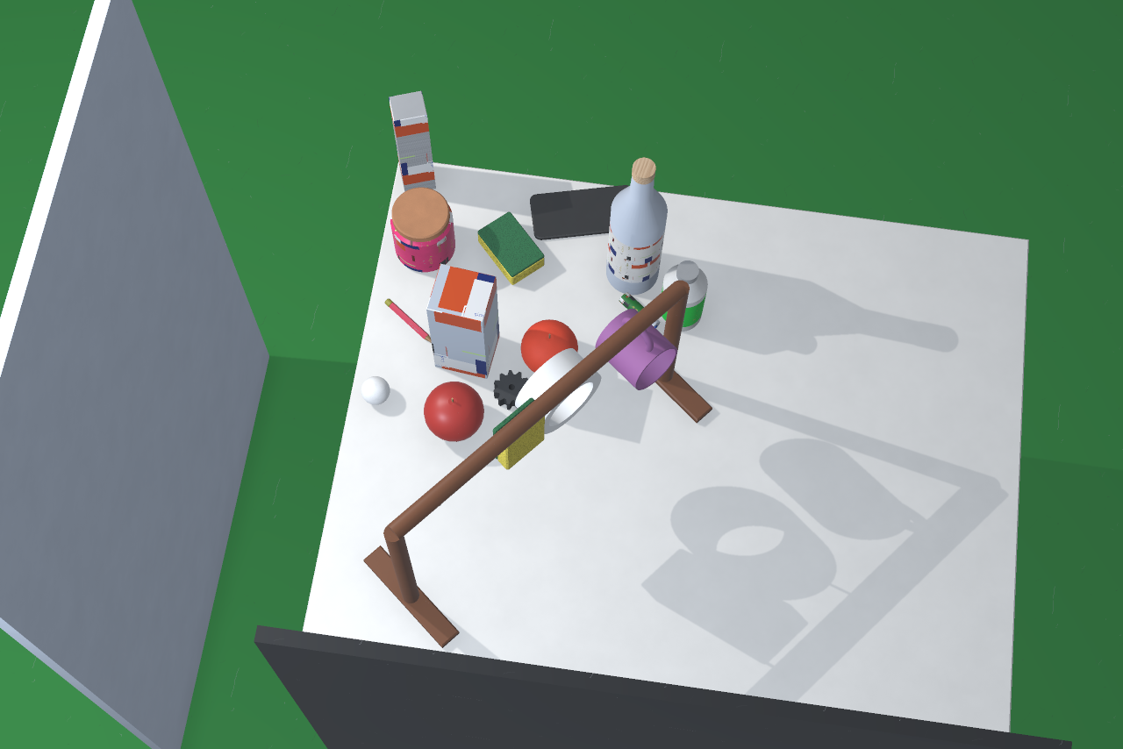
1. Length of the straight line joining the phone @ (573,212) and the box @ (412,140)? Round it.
1 foot
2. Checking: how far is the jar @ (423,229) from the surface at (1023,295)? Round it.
3 feet
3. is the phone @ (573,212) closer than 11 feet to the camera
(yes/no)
yes
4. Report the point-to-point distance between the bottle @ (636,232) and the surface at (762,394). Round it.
1 foot
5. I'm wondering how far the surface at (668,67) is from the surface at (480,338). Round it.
5 feet
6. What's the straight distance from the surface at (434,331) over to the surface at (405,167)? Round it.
1 foot
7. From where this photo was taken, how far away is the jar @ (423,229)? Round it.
8 feet
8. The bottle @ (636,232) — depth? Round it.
7 feet
